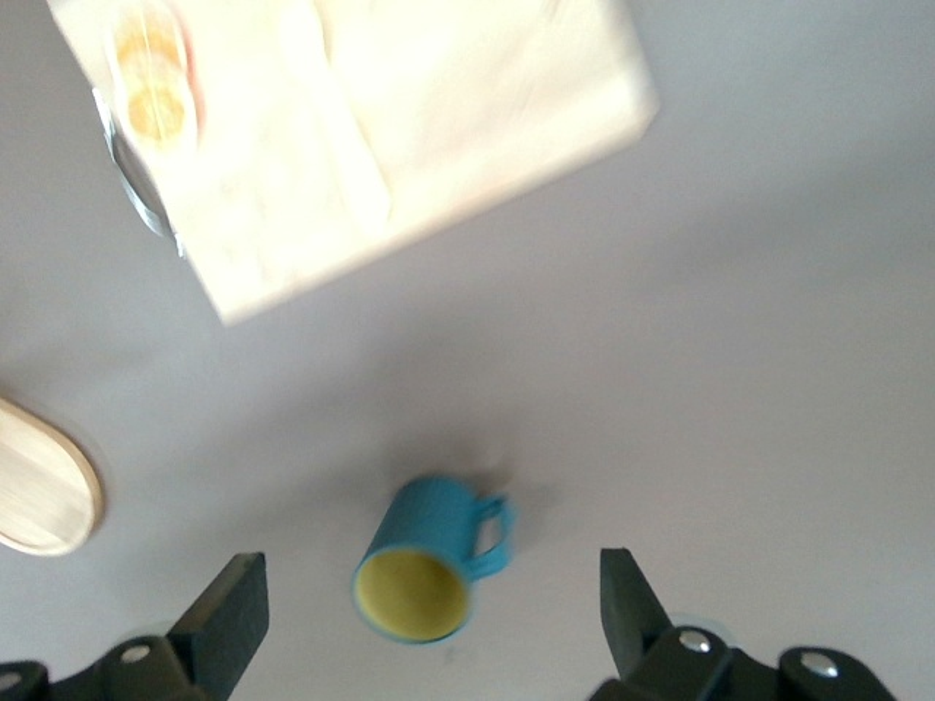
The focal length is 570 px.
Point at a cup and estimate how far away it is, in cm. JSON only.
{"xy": [420, 568], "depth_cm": 37.6}
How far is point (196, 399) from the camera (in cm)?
45.6
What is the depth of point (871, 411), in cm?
39.6
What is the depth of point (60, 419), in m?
0.48
